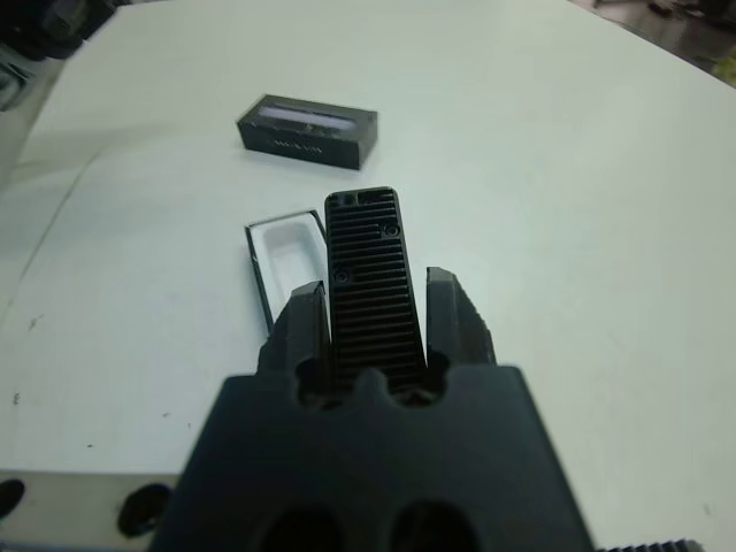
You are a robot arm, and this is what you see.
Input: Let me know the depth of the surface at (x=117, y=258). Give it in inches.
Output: 9.1
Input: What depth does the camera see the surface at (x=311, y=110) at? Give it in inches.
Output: 11.9
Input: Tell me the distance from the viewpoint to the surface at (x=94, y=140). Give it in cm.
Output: 31.5
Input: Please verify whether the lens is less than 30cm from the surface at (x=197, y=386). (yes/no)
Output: yes
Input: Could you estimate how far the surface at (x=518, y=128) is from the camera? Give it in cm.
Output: 33.8
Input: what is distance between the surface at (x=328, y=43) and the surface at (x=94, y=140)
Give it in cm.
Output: 31.4
